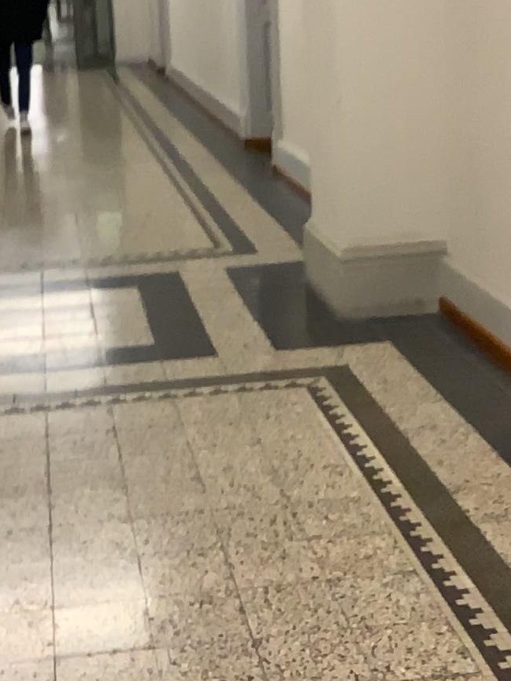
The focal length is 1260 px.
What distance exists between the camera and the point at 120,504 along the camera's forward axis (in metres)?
3.30

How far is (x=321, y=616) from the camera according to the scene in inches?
107

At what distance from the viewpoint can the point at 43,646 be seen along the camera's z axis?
2645 millimetres

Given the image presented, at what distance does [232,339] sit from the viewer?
434cm

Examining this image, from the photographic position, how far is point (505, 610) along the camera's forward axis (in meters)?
2.71

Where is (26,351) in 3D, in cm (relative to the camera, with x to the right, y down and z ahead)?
(-80, 4, 437)

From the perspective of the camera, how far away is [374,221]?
15.4ft

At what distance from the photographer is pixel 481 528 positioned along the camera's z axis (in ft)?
10.1

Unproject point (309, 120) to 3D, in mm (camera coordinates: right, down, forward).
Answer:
(208, -829, 4737)

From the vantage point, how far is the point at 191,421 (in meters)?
3.84

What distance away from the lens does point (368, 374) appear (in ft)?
13.7
